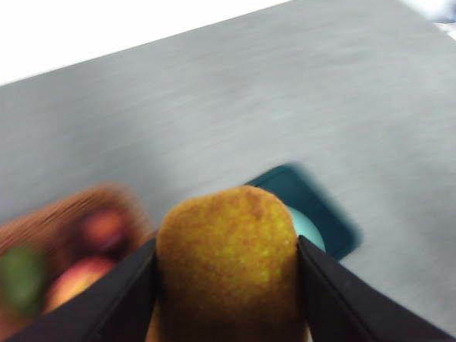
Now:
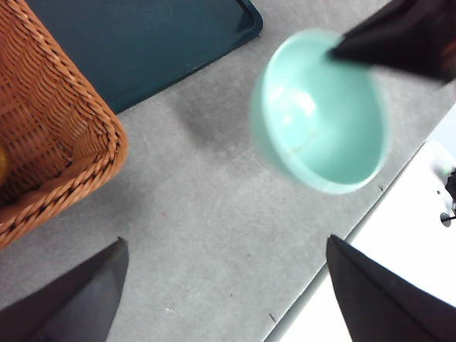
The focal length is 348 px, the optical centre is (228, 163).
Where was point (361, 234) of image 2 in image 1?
out of view
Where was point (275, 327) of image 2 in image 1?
out of view
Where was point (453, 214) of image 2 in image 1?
out of view
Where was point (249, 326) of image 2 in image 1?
out of view
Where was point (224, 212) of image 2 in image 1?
out of view
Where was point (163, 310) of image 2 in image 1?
out of view
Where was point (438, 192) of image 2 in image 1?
out of view
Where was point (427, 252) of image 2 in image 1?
out of view
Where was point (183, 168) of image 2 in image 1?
out of view
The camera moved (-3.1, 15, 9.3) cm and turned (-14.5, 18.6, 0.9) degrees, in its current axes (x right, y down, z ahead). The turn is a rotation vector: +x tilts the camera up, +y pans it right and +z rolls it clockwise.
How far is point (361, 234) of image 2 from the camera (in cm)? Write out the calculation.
In image 1: out of view, so can't triangulate
Depth by eye ≈ 40.3 cm
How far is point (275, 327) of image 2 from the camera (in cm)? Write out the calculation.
In image 1: out of view, so can't triangulate
Depth by eye ≈ 32.7 cm
